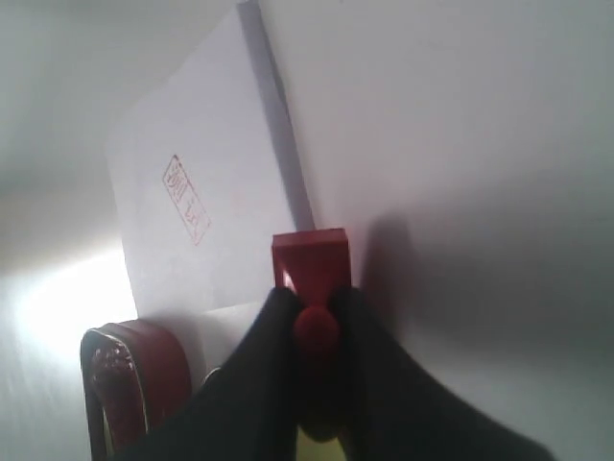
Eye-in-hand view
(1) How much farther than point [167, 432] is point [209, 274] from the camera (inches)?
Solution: approximately 5.6 inches
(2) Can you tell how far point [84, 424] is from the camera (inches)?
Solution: approximately 12.6 inches
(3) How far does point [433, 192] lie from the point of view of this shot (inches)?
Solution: approximately 5.2 inches
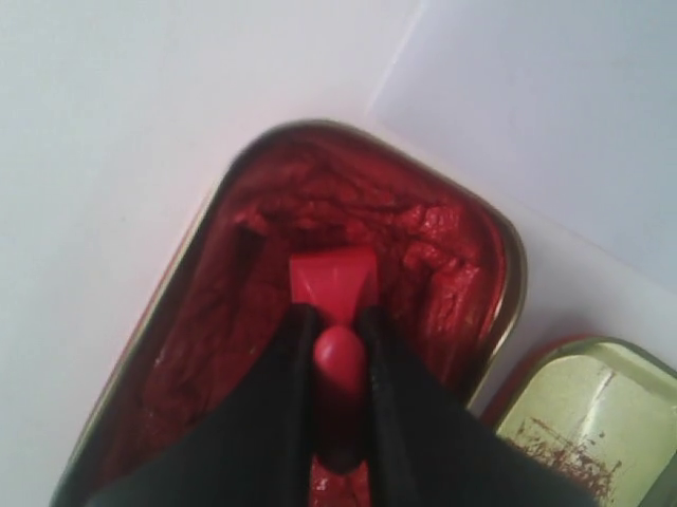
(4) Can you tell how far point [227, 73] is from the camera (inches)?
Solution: approximately 4.6 inches
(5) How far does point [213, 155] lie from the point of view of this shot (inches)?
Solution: approximately 4.7 inches
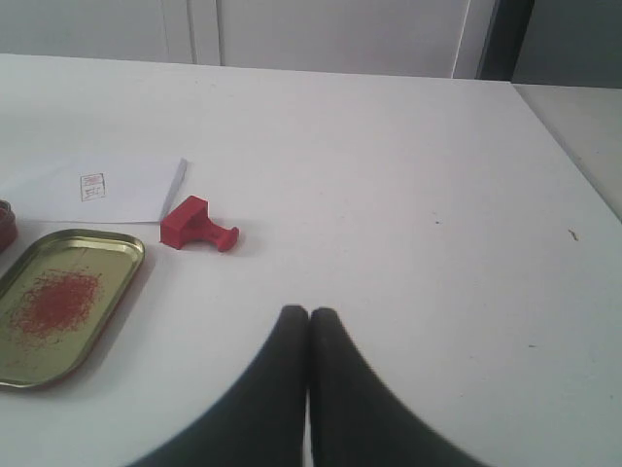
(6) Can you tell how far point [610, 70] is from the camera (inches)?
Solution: approximately 32.1 inches
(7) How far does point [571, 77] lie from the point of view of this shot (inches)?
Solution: approximately 34.1 inches
